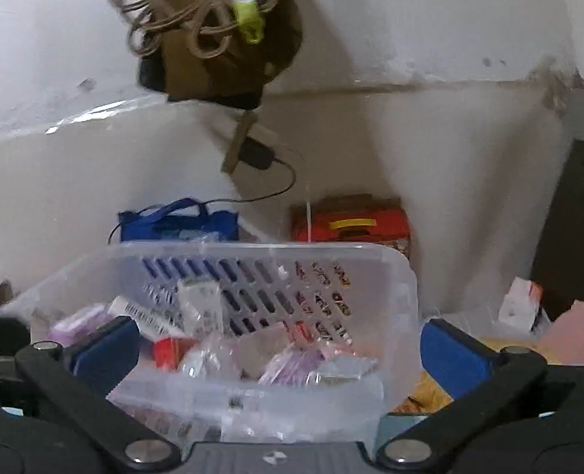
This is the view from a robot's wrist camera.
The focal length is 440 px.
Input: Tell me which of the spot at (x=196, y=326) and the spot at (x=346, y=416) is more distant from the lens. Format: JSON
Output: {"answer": "spot at (x=196, y=326)"}
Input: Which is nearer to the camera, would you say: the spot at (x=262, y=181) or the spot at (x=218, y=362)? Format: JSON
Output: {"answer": "spot at (x=218, y=362)"}
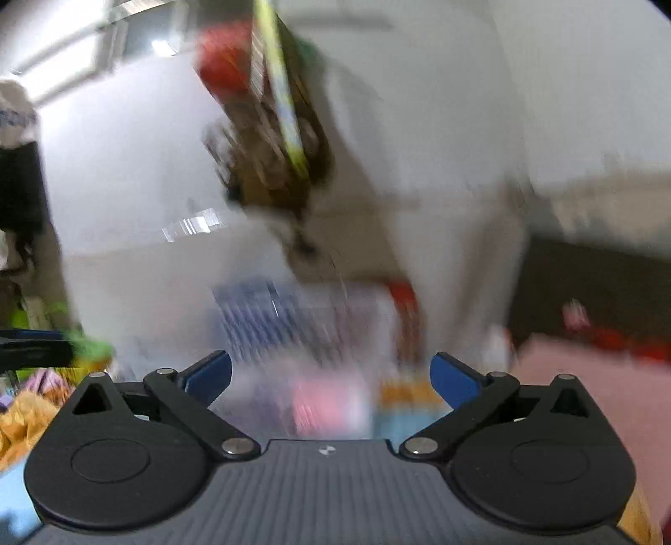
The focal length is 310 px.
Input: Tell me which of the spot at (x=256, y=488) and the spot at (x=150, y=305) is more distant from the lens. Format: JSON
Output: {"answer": "spot at (x=150, y=305)"}
